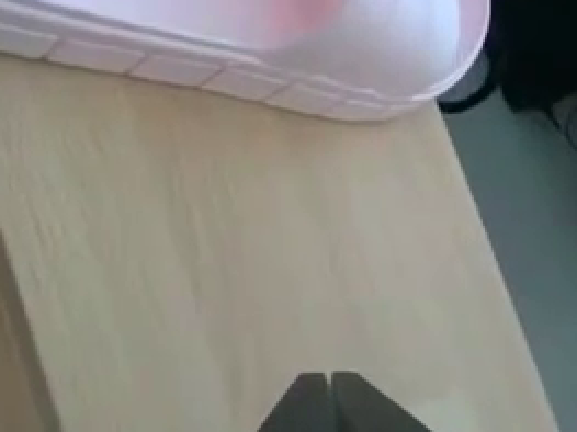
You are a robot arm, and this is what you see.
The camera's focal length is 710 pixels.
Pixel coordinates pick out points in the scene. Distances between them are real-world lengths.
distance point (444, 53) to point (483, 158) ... 190.9 cm
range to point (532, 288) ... 201.7 cm
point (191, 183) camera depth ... 22.1 cm
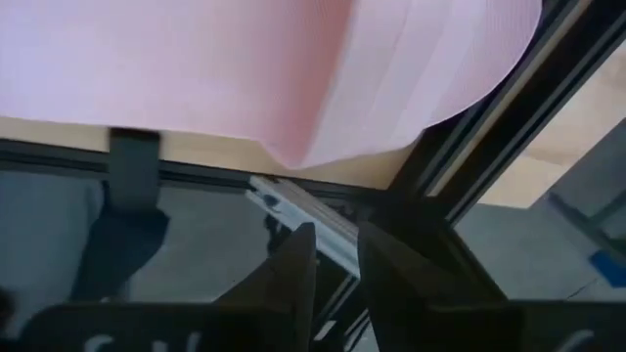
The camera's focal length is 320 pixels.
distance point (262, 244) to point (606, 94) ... 29.1 cm
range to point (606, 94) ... 24.0 cm
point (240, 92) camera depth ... 16.3 cm
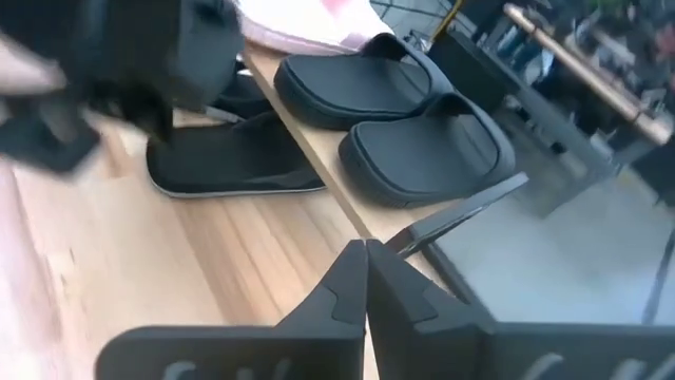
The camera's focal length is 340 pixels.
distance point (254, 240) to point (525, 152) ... 275.4 cm
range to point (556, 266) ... 209.2 cm
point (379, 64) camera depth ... 36.3 cm
